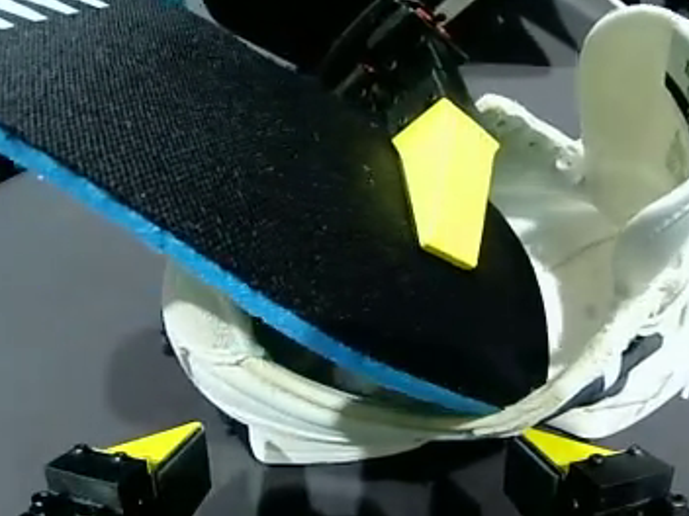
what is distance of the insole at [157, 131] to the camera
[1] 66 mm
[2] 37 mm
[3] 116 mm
1
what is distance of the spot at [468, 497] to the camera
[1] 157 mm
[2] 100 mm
1
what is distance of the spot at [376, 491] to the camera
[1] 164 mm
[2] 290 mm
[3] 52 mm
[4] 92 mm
1
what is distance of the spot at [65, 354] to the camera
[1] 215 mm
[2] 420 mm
1
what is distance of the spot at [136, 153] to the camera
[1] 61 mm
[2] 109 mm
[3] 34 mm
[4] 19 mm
1
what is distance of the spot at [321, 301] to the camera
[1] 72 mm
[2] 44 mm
1
